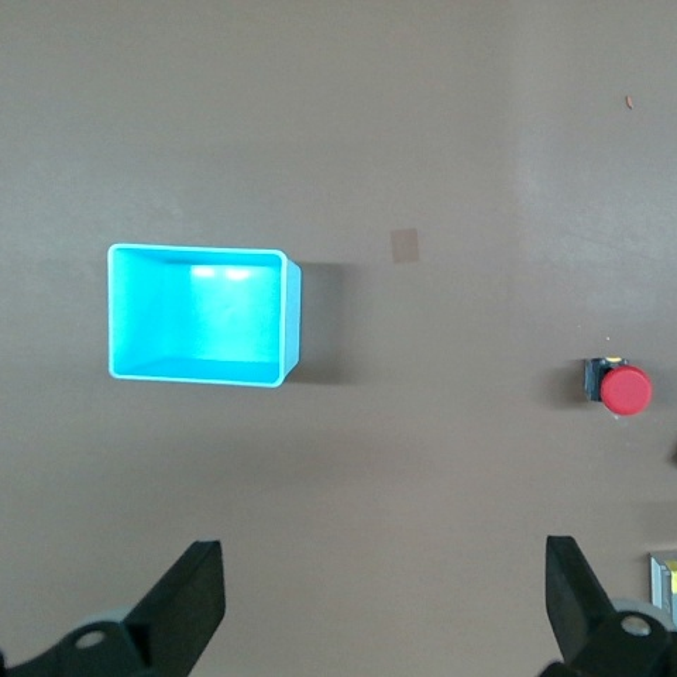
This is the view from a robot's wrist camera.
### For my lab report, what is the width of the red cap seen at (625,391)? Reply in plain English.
3.7 centimetres wide.

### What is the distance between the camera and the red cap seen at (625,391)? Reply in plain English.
Around 41.5 centimetres.

